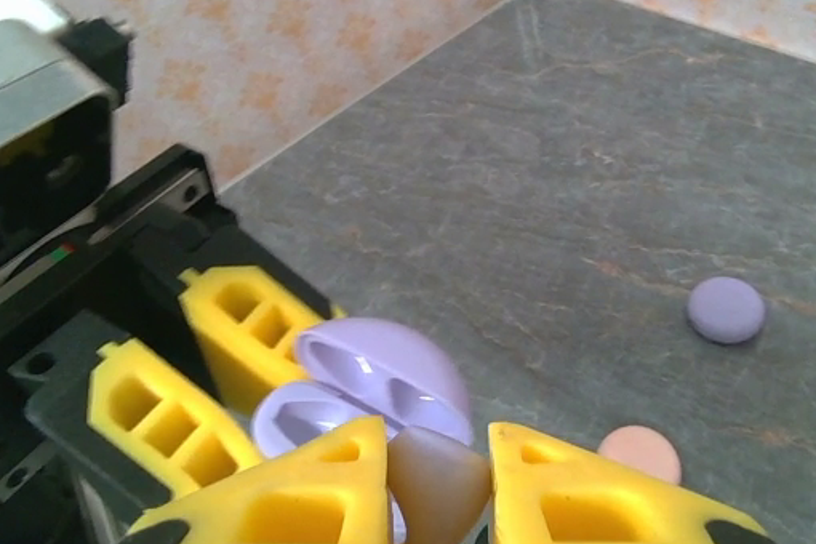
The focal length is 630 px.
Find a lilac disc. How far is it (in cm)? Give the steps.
Location: (724, 306)
Opposite edges: (726, 277), (726, 343)
Apparent span = 343 − 277 = 66 px
Real span ≈ 4.8 cm
Depth = focal length × real span ÷ apparent span = 630 × 4.8 ÷ 66 = 45.8 cm
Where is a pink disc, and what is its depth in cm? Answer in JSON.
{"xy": [639, 447], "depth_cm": 37.9}
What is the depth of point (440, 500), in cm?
8.7
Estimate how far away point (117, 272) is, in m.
0.16
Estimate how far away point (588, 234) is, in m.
0.52
